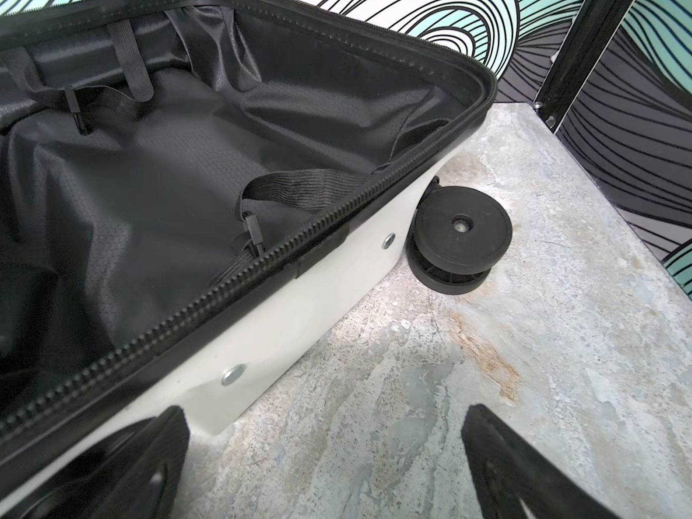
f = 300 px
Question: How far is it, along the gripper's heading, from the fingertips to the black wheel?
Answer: 11.3 cm

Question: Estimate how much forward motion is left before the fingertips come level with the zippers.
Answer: 0.9 cm

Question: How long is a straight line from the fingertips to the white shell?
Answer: 4.5 cm

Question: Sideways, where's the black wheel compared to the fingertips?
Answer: 9.0 cm right

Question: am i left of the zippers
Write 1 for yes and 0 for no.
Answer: 0

